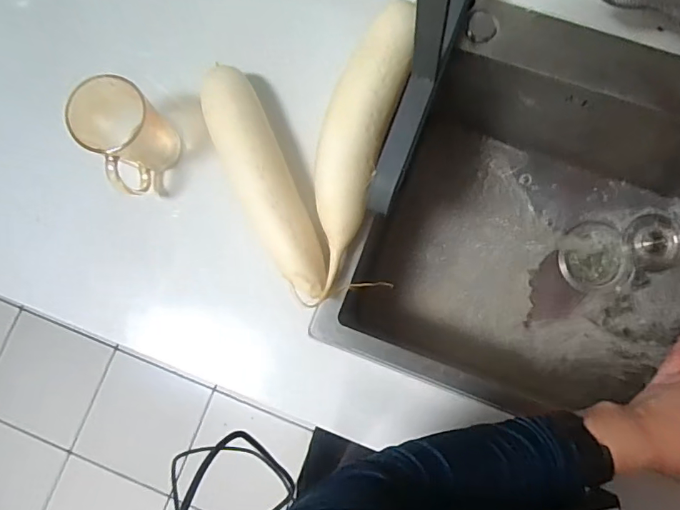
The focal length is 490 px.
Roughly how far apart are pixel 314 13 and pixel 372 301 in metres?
0.409

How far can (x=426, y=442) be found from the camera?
35.0 cm

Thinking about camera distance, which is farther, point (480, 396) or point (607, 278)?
point (607, 278)

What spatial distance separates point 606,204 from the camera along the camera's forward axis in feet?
2.401

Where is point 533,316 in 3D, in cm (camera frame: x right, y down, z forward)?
(28.9, 9.1, 71.1)

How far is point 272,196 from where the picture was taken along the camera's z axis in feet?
1.607

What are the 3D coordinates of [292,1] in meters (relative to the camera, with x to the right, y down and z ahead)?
(-0.064, -0.349, 0.673)

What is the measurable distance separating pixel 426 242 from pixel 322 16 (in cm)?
35.1

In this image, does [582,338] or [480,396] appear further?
[582,338]

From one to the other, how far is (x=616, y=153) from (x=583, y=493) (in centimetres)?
56.6

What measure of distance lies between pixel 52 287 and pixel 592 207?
2.449ft

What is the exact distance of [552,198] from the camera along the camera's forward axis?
733mm

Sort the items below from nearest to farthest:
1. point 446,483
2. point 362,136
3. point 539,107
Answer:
point 446,483
point 362,136
point 539,107

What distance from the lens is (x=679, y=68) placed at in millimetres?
537

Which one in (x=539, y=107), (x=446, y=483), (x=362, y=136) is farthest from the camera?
(x=539, y=107)

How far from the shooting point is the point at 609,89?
55.7cm

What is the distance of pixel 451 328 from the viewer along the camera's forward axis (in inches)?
28.14

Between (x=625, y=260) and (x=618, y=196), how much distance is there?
9.9 centimetres

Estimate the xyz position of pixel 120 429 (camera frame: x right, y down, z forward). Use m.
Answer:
(-0.665, 0.531, 1.517)

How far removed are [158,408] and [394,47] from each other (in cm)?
144.9

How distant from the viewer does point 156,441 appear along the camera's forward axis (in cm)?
161.1

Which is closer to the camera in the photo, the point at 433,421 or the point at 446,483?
the point at 446,483

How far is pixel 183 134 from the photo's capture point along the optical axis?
0.568 metres
